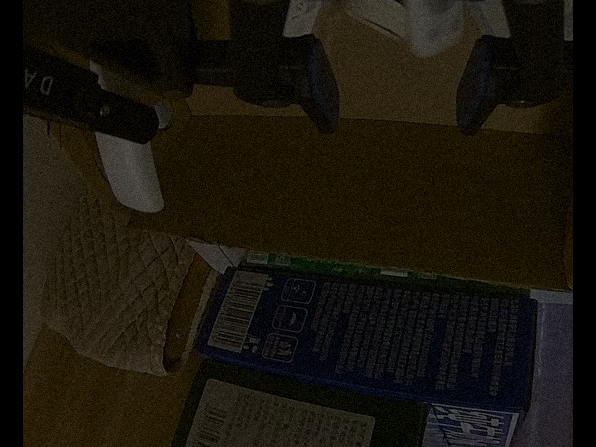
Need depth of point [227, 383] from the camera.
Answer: ~37.1 cm
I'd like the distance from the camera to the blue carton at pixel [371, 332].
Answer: ~34.7 cm
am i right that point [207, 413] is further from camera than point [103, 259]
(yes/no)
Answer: No
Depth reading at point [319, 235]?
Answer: ~30.2 cm
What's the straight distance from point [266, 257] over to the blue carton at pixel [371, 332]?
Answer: ~13.0 cm
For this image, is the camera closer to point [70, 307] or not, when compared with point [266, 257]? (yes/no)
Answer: No
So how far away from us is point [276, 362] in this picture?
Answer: ~36.1 cm
